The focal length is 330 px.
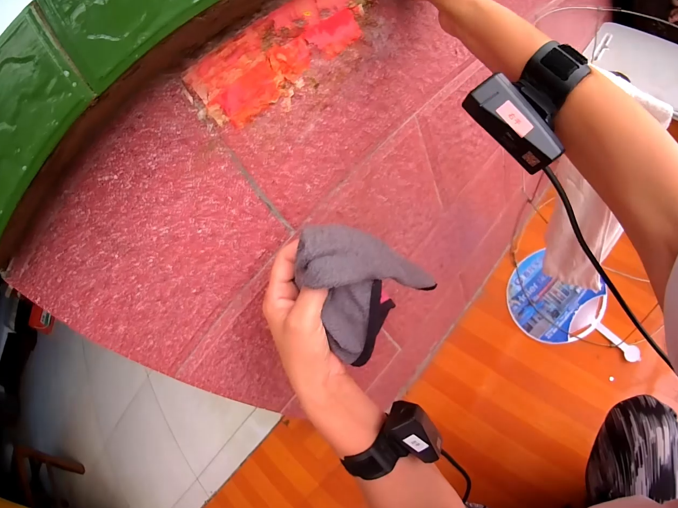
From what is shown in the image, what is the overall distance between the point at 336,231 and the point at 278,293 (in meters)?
0.068

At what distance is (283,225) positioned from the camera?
0.311 m

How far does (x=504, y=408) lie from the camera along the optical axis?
1.968 ft

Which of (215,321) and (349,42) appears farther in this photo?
(215,321)

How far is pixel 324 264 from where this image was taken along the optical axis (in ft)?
0.753

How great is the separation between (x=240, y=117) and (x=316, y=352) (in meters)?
0.187

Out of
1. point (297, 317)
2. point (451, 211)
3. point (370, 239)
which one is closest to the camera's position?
point (297, 317)

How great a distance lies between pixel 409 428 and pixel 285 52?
0.322 metres

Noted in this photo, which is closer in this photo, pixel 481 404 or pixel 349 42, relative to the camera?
pixel 349 42

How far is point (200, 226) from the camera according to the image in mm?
254

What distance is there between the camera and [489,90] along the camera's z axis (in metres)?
0.175

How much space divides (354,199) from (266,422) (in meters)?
0.715

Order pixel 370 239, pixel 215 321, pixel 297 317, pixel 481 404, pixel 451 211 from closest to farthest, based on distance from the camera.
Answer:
pixel 297 317, pixel 370 239, pixel 215 321, pixel 451 211, pixel 481 404

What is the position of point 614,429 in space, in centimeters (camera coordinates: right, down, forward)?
(31.7, 21.9, 25.3)

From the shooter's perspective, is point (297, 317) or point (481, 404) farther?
point (481, 404)

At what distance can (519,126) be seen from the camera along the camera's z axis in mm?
172

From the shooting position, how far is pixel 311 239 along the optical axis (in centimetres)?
23.2

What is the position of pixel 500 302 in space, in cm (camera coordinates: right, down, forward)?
(39.1, 12.1, 73.6)

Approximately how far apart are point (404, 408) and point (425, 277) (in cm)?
12.4

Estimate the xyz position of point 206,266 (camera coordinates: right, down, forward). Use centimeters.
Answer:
(-11.6, 1.1, 27.4)

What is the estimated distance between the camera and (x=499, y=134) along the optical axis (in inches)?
7.29

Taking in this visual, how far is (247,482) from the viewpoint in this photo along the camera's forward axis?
73.2cm

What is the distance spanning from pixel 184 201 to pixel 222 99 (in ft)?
0.264
